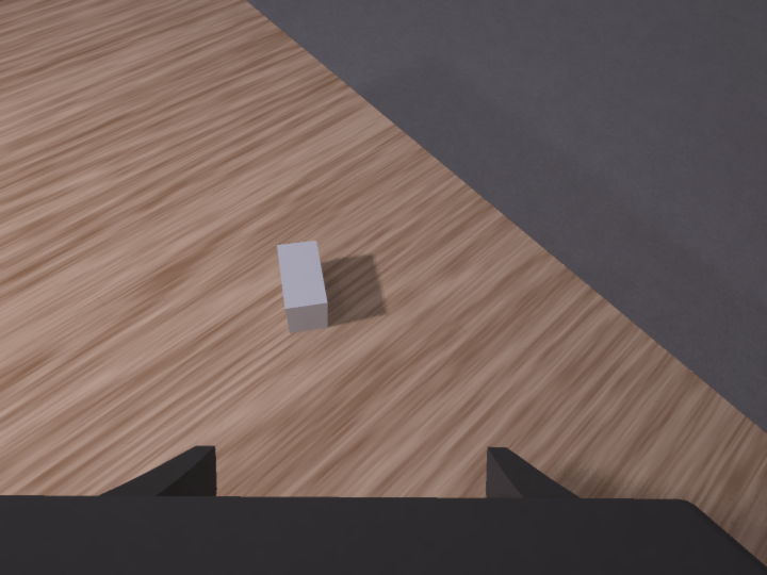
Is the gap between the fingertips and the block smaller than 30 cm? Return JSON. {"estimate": true}
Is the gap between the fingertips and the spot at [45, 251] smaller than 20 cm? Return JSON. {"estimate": false}
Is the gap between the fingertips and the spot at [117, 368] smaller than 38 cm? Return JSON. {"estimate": true}
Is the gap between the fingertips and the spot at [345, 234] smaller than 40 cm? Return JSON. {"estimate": true}
